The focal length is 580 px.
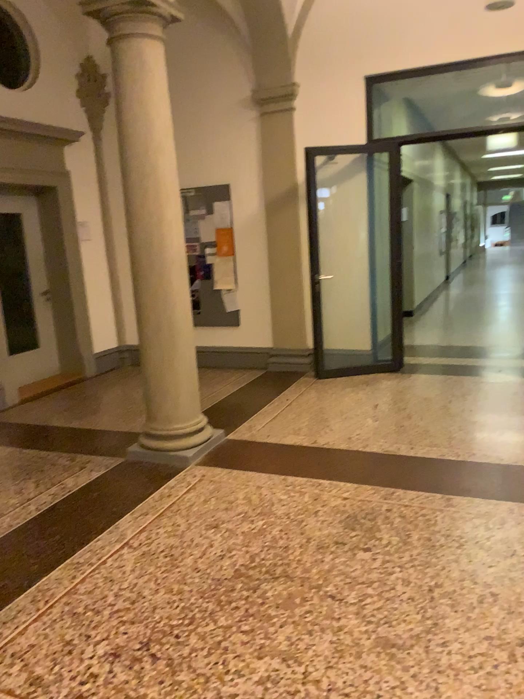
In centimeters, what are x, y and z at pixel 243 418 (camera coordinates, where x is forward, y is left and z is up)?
(478, 15, -63)

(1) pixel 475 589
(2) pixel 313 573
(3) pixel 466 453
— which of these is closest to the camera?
(1) pixel 475 589

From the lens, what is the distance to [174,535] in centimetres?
298

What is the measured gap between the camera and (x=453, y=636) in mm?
2137

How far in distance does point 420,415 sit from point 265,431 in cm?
126

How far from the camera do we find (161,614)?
236 centimetres

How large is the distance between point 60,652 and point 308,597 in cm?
98

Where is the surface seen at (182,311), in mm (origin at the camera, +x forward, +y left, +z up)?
(3998, 538, 211)

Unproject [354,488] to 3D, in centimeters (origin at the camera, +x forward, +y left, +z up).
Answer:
(342, -56, -87)

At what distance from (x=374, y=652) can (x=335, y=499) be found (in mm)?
1247

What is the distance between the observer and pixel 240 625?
226cm

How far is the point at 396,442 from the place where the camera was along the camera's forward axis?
4.11 m

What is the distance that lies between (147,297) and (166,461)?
1.12 metres

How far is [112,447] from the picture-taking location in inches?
173

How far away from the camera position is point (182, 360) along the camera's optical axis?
406cm

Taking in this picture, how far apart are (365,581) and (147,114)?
3000 millimetres

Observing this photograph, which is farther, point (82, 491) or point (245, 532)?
point (82, 491)

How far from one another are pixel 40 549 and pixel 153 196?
86.5 inches

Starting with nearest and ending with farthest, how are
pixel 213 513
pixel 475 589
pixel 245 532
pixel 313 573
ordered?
pixel 475 589 → pixel 313 573 → pixel 245 532 → pixel 213 513

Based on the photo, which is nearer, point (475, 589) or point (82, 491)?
point (475, 589)

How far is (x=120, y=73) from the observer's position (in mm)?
3727

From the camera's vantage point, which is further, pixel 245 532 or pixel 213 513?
pixel 213 513

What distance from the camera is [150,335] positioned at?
12.9ft
